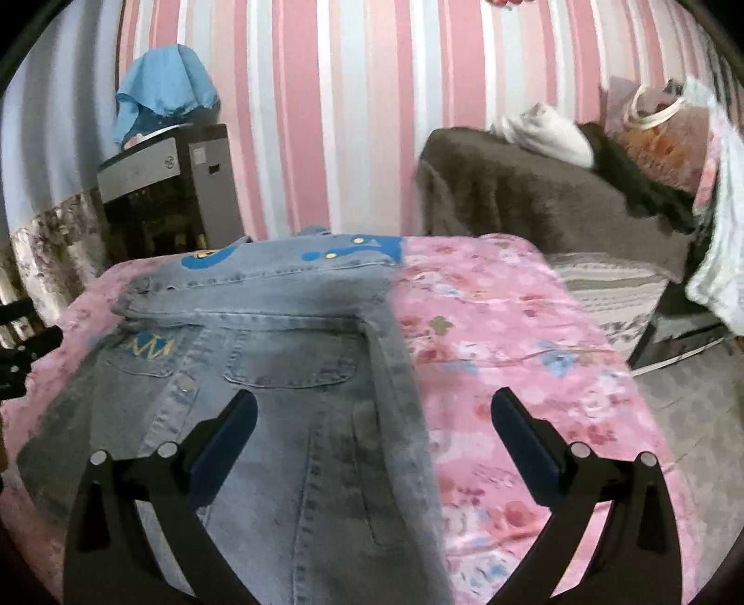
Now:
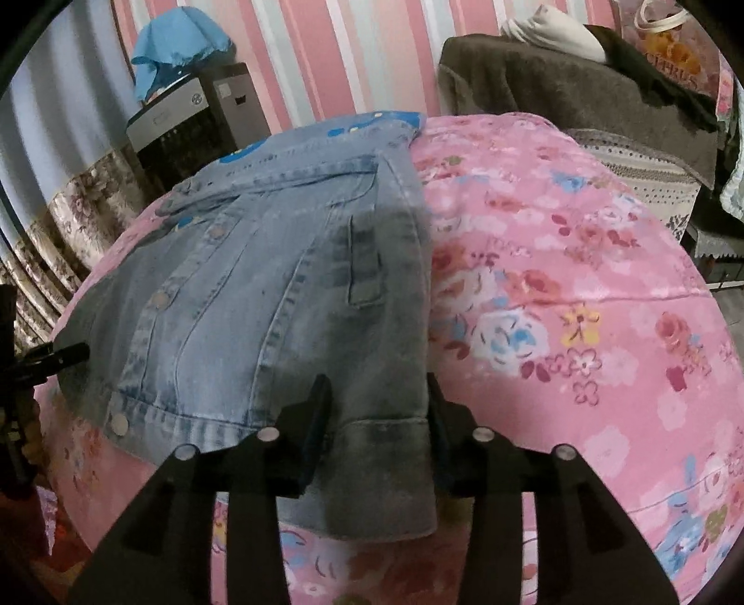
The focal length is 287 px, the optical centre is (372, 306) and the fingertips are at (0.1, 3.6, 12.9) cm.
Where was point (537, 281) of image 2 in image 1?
[516, 513]
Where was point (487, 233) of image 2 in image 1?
[475, 460]
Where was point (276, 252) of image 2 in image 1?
[274, 458]
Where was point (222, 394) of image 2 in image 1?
out of view
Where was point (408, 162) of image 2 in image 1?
[396, 333]
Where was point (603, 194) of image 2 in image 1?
[588, 373]
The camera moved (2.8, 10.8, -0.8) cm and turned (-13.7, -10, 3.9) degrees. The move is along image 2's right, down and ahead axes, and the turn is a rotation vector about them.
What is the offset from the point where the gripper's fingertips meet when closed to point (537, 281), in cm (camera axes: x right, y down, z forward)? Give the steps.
Same point in image 1: (516, 513)
Lens distortion: too large to triangulate
Estimated depth: about 14.7 cm
Right of the camera: about 9.7 cm
Down from the camera: about -1.5 cm
Offset = (right, down, depth) - fingertips = (9.7, -1.5, 14.7) - (0.1, 3.6, 12.9) = (9.6, -5.1, 1.8) cm
Between the fingers? no
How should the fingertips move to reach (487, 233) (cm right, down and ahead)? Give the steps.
Same point in image 1: (475, 460)
Lens distortion: too large to triangulate
Estimated depth: about 18.2 cm
Right of the camera: about 7.9 cm
Down from the camera: about -5.0 cm
Offset = (right, down, depth) - fingertips = (7.9, -5.0, 18.2) - (0.1, 3.6, 12.9) = (7.8, -8.6, 5.3) cm
Between the fingers? no
